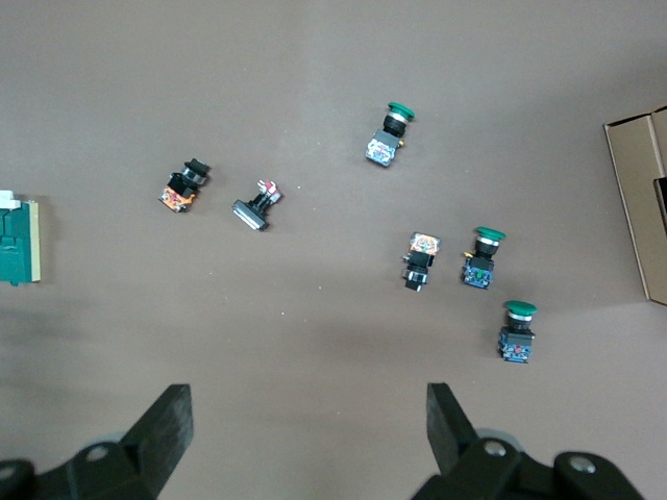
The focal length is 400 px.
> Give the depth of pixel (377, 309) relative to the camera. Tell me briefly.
572 mm.
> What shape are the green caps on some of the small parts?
The green caps are round.
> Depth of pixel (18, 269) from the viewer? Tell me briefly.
Roughly 588 mm.
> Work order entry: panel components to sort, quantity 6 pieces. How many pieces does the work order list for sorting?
The work order lists 6 pieces.
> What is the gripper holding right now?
Nothing.
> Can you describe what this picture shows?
Several small electrical components, some with green round caps, are scattered on a plain grey surface, with black gripper fingers at the bottom, a brown cardboard object at the right and a teal object at the left.
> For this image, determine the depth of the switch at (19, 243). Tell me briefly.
Approximately 578 mm.
